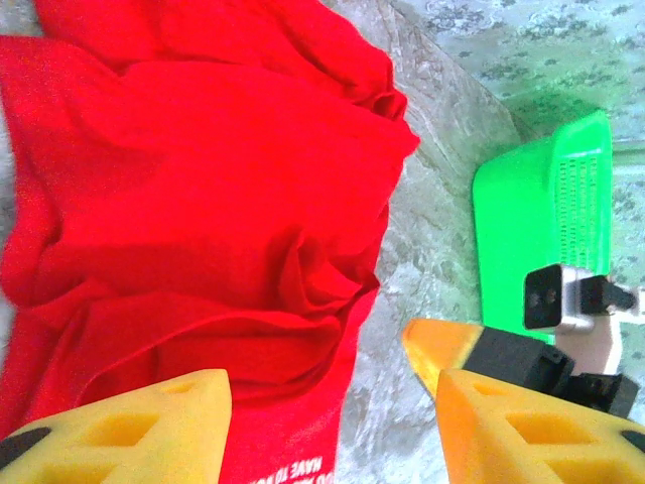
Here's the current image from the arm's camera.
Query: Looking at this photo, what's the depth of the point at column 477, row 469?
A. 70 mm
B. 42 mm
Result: A. 70 mm
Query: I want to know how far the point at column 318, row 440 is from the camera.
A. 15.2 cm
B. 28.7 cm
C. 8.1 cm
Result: B. 28.7 cm
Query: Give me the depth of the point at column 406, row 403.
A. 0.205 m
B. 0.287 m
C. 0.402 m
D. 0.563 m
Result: C. 0.402 m
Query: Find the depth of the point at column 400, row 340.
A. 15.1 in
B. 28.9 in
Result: A. 15.1 in
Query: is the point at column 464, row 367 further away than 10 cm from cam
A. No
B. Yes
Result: B. Yes
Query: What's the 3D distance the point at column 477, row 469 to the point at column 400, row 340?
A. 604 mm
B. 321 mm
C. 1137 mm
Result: B. 321 mm
